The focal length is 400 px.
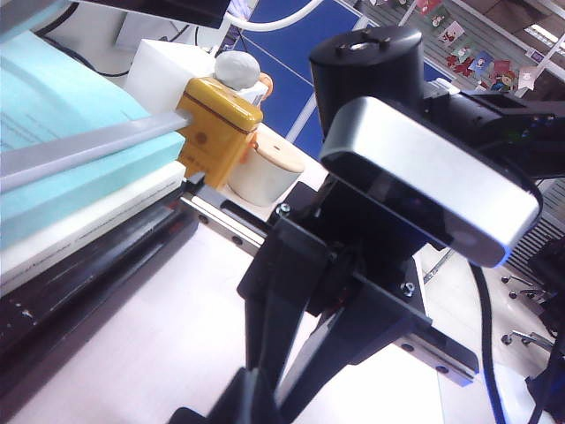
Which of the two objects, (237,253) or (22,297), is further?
(237,253)

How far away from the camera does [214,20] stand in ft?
1.49

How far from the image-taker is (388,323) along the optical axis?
0.547 feet

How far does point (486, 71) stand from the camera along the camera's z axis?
13.517 feet

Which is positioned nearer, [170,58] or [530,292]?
[170,58]

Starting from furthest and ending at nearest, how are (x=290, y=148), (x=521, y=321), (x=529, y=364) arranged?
(x=521, y=321), (x=529, y=364), (x=290, y=148)

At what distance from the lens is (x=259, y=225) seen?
0.20 metres

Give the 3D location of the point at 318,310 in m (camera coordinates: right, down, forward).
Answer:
(0.013, 0.044, 0.183)

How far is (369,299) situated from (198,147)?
333mm

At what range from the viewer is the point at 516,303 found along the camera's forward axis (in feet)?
12.19

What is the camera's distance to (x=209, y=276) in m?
0.39

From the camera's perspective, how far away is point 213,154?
0.45 meters

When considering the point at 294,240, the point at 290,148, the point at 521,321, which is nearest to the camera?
the point at 294,240

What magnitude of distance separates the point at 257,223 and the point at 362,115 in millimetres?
86

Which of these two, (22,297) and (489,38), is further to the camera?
(489,38)

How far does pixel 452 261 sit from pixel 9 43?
3.77 metres

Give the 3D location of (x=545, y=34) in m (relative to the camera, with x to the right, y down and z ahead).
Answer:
(2.600, -1.818, 4.081)

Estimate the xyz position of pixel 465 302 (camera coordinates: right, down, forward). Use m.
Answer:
(1.298, 0.660, 2.975)

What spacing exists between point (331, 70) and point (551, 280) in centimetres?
440.9

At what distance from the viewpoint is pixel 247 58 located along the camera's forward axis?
0.55 meters

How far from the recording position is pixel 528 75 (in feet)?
13.26

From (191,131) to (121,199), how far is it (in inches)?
6.77

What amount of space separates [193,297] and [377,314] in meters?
0.23
